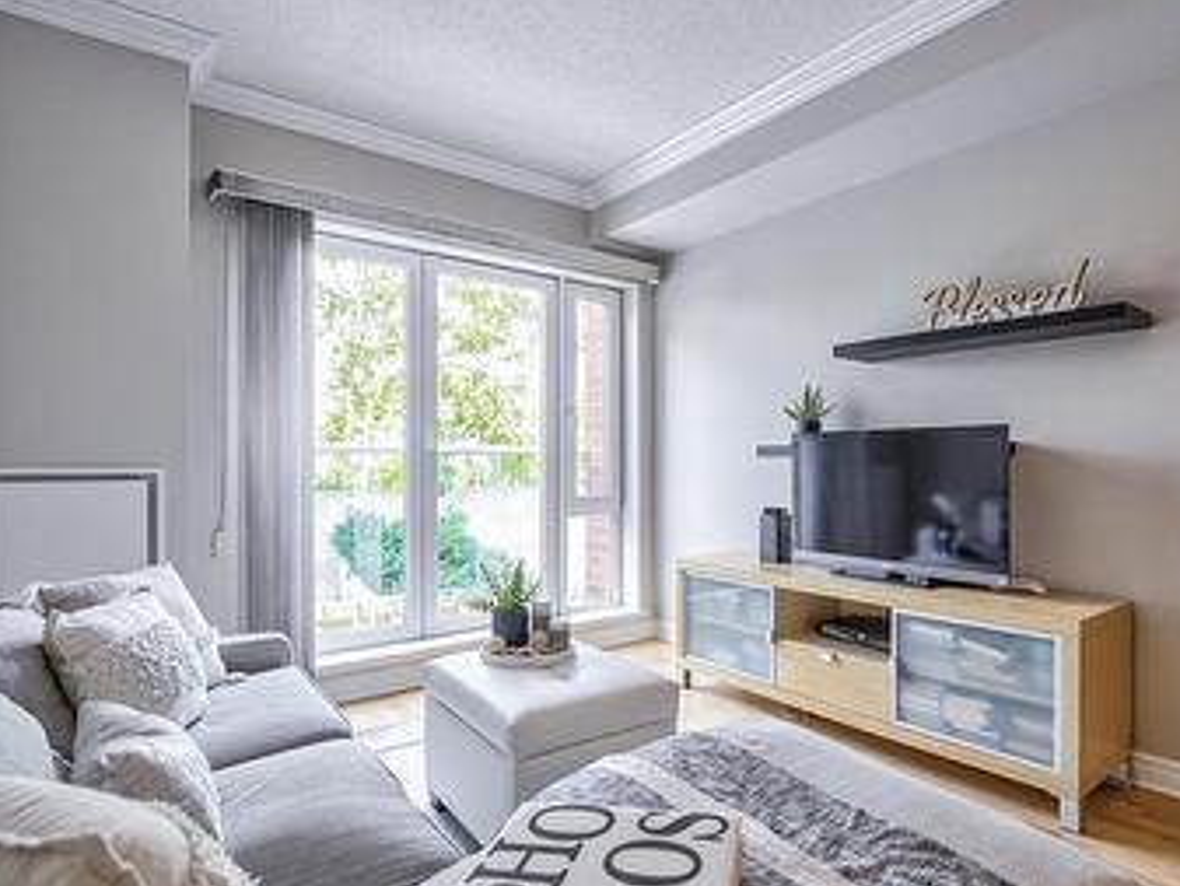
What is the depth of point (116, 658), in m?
1.605
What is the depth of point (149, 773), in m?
1.065
